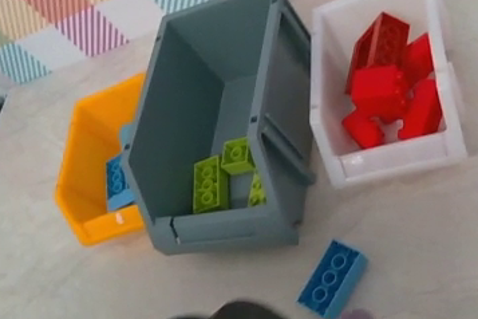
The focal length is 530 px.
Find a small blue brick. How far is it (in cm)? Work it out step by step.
Pixel: (327, 294)
Endpoints: (315, 312), (353, 248)
Span in the image = sqrt((353 - 315)**2 + (312 - 248)**2) = 74 px
Real span ~ 6.4 cm
Distance from the camera = focal length * real span / span in the image = 530 * 6.4 / 74 = 45.8 cm
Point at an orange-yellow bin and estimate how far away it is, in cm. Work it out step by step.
Pixel: (103, 113)
Endpoints: (98, 242), (100, 93)
Span in the image = sqrt((100 - 98)**2 + (242 - 93)**2) = 149 px
Real span ~ 18.2 cm
Distance from the camera = focal length * real span / span in the image = 530 * 18.2 / 149 = 64.7 cm
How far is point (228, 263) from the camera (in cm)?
53.1
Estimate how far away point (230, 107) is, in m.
0.623
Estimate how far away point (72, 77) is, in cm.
84.5
